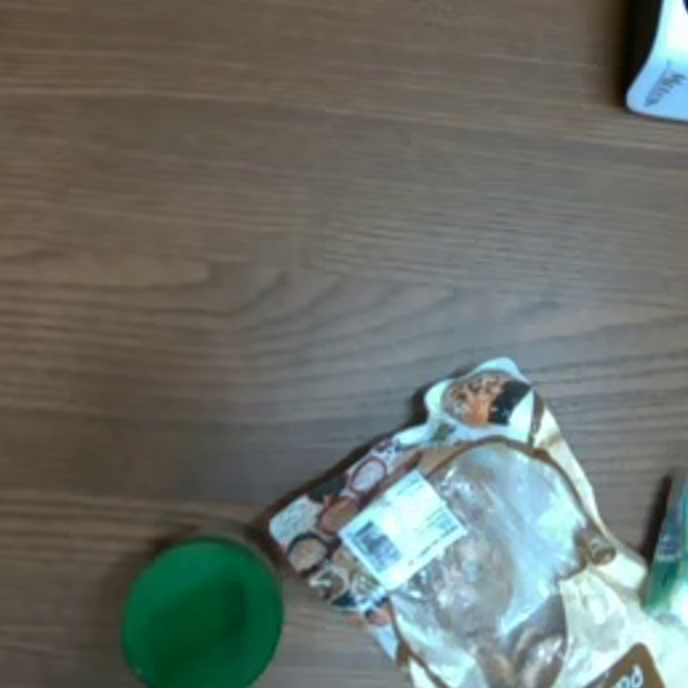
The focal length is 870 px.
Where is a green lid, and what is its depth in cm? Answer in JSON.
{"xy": [201, 620], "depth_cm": 35.6}
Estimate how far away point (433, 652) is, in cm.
43.5
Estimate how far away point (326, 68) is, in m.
0.469
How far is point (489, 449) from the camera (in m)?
0.438
